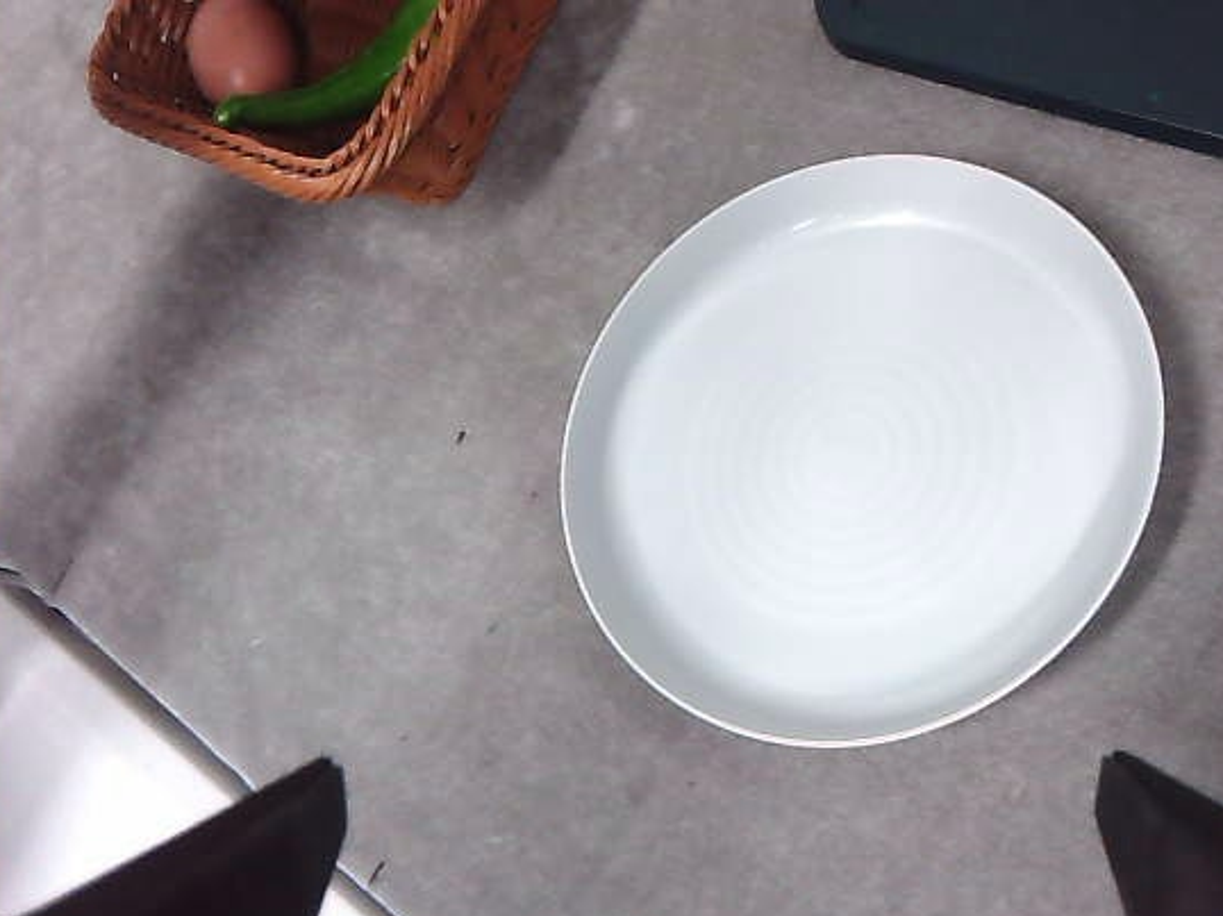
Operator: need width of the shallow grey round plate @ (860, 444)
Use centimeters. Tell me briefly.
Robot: The shallow grey round plate @ (860, 444) is roughly 18.6 centimeters across.
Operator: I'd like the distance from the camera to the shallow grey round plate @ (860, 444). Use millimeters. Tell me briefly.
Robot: From the lens, the shallow grey round plate @ (860, 444) is about 320 millimeters away.
